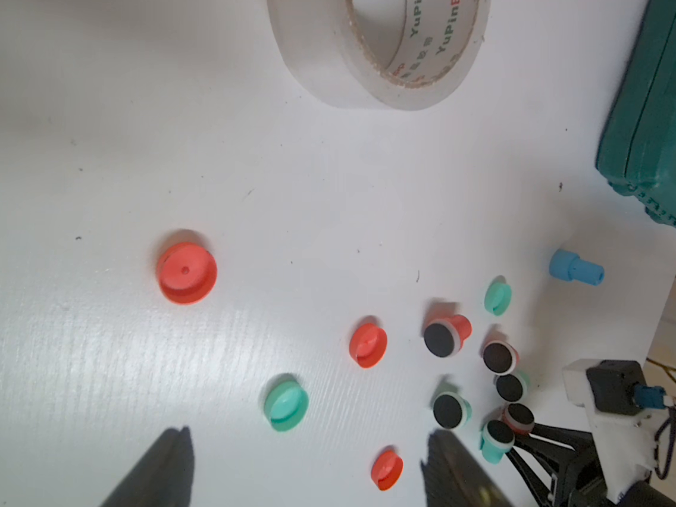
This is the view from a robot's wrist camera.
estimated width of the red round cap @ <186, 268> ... 2.6cm
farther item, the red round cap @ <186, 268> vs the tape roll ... the red round cap
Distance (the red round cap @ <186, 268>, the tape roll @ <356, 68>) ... 11.1cm
